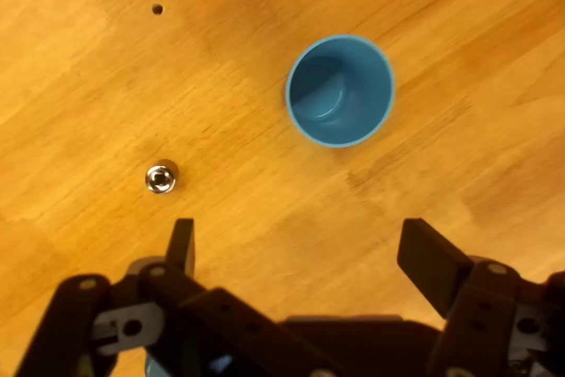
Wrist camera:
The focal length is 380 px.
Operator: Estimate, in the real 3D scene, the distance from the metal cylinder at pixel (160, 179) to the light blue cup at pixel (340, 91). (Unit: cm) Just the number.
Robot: 18.2
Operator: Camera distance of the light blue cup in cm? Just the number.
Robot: 34.7
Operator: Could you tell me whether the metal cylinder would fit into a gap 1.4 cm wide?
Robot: no
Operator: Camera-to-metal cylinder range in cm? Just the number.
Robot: 35.5
